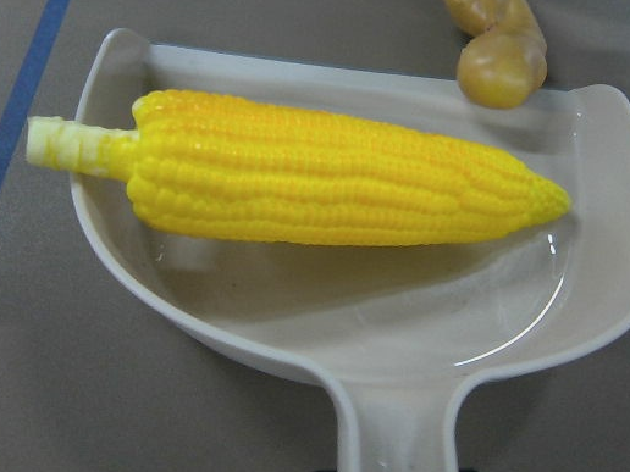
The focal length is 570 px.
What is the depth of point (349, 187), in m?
0.192
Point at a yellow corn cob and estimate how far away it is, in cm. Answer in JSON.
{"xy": [224, 167], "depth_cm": 18.3}
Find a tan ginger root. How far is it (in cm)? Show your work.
Location: (503, 67)
Endpoints: (456, 24), (531, 11)
Size in pixels = sqrt((531 - 456)^2 + (24 - 11)^2) = 76 px
Physical size: about 3.8 cm
Distance = focal length * physical size / size in pixels = 570 * 3.8 / 76 = 28.5 cm
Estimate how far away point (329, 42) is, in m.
0.295
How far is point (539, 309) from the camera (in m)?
0.238
